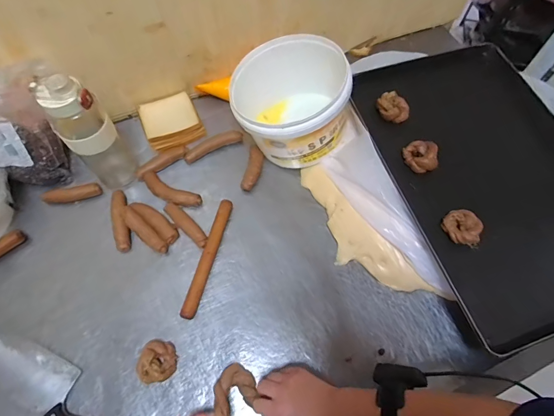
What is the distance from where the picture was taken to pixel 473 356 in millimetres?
597

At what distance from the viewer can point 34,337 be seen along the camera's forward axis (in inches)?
24.23

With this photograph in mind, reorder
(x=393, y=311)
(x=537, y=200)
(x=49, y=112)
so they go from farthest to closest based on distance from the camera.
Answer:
(x=537, y=200) → (x=393, y=311) → (x=49, y=112)

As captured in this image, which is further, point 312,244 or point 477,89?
point 477,89

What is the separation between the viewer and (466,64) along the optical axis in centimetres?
81.7

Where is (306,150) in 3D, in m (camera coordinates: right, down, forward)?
(0.060, -0.116, 0.688)

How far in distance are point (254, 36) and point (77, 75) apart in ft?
1.290

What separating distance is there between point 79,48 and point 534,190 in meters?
1.000

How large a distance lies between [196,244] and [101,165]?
0.281 metres

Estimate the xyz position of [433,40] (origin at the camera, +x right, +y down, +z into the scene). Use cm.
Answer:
(47.7, -50.9, 103.8)

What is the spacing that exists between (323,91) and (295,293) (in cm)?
45.1

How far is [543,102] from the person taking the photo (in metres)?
0.755

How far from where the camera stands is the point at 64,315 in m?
0.630

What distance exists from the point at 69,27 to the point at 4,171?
0.325 meters

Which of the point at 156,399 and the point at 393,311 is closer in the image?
the point at 156,399

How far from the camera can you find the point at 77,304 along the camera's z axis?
639 millimetres

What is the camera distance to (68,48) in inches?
25.51

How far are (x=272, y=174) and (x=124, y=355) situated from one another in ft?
1.478

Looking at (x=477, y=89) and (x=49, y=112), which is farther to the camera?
(x=477, y=89)

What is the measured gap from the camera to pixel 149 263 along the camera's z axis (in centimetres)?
67.4

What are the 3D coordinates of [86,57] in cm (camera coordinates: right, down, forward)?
(-37.9, -29.9, 67.6)

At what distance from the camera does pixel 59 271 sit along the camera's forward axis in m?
0.673

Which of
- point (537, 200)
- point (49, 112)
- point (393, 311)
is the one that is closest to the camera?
point (49, 112)
